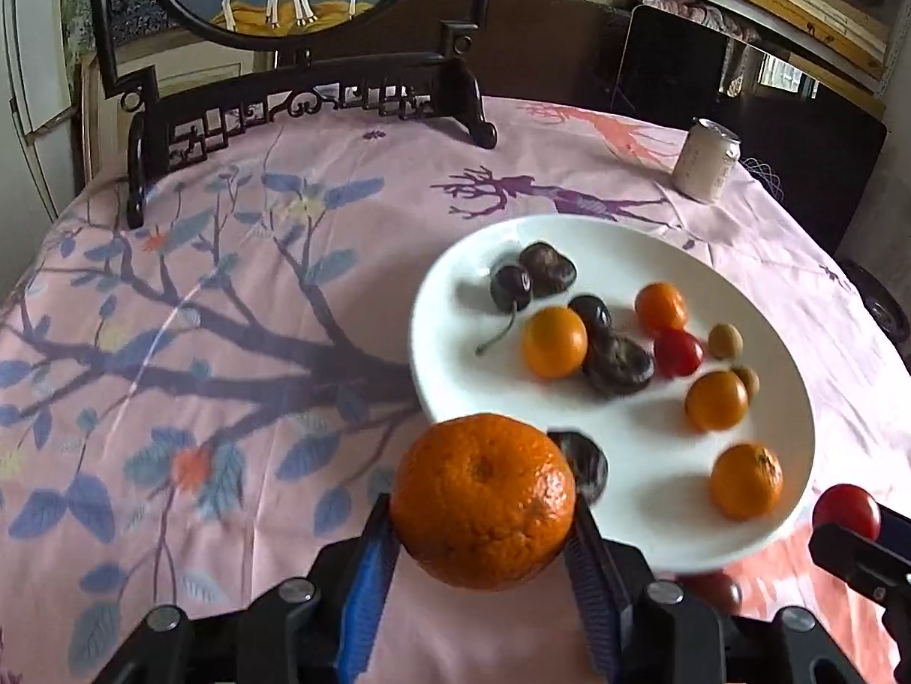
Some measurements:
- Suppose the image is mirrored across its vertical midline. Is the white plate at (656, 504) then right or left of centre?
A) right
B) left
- B
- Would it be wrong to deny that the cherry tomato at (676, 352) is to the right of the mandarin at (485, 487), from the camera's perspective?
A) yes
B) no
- A
